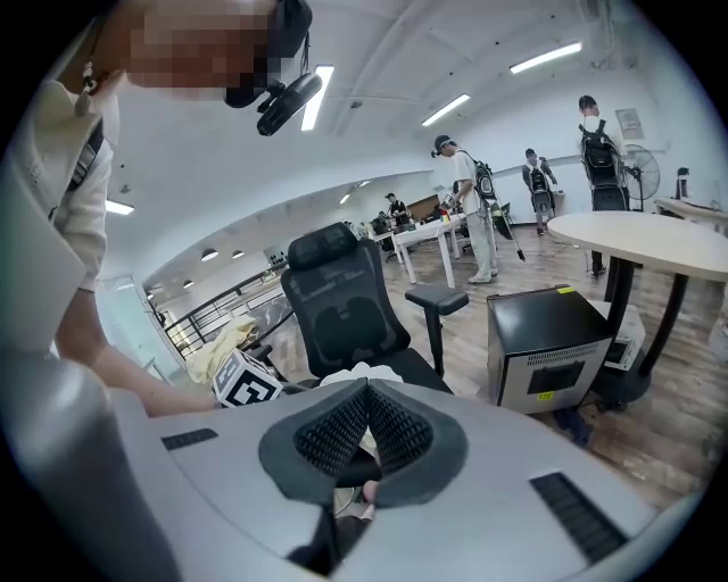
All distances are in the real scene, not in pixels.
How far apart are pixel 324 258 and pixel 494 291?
1.89m

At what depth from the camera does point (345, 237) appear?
856 millimetres

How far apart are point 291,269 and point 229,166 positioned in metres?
4.08

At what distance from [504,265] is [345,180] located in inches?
154.95

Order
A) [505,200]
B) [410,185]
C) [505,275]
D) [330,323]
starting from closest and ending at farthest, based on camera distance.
[330,323] < [505,275] < [505,200] < [410,185]

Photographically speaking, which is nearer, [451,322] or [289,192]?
[451,322]

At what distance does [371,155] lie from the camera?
388.4 cm

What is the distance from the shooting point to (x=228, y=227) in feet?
10.12

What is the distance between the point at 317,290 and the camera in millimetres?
872

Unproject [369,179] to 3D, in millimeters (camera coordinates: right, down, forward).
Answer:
(95, -3078, 4016)

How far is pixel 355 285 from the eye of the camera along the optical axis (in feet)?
2.79

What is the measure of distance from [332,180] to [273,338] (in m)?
3.81

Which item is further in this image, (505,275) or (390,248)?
(390,248)

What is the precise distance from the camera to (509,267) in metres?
2.05

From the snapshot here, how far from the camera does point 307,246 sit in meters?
0.85

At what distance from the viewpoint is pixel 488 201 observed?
5.059ft

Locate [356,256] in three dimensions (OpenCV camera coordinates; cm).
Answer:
(-4.7, -19.9, 87.5)
